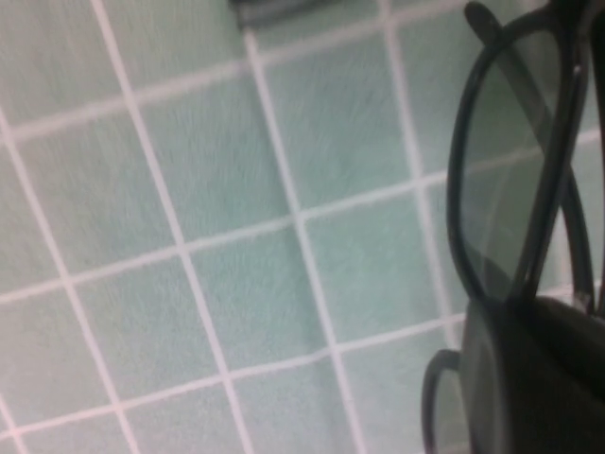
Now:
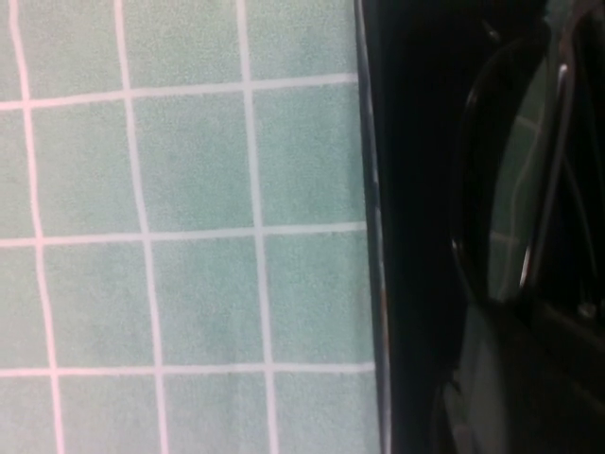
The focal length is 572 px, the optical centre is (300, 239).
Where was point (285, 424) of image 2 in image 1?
[125, 22]
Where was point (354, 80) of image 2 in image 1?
out of view
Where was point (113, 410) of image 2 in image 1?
out of view
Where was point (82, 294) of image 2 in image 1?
out of view
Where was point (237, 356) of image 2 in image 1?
out of view
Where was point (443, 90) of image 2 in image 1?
out of view
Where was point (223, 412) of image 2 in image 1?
[48, 29]
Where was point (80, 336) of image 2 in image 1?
out of view
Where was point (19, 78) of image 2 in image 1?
out of view
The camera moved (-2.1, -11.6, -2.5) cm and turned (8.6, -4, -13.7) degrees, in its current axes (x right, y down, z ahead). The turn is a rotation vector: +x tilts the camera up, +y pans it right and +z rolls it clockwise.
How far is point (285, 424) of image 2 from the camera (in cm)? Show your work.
In image 1: (125, 22)
Lens distortion: small
Without the rotation = (125, 22) rotated by (-8.6, 4, 13.7) degrees = (217, 89)
Parallax in y = 89 - 424 = -335 px
Pixels from centre = 89 - 239 = -150 px
Depth = (focal length * move down - pixels from centre * move ahead) / parallax = (572 * (-11.6) - (-150) * (-2.5)) / (-335) = (-6635.2 - 375) / (-335) = -7010.2 / (-335) = 20.9 cm
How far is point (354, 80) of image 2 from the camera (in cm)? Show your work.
In image 1: out of view, so can't triangulate
Depth by eye: about 19.8 cm
